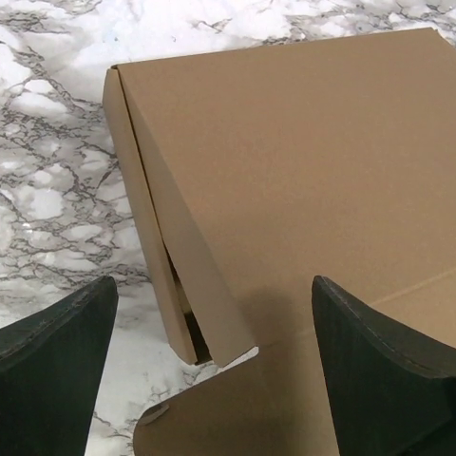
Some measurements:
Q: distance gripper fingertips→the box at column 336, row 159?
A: 11.2 centimeters
